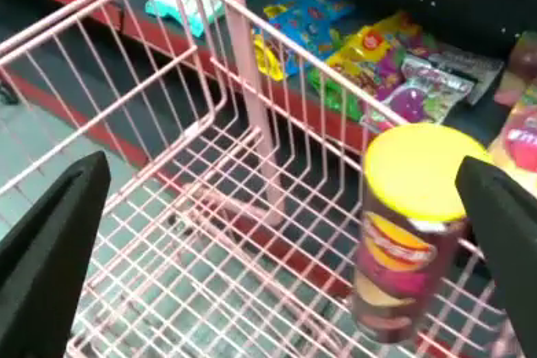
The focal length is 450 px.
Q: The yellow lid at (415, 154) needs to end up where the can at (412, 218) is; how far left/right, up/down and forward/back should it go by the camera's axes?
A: Left by 0.8 cm / down by 3.5 cm / back by 1.8 cm
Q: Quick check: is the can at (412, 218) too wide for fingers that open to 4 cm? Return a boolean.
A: True
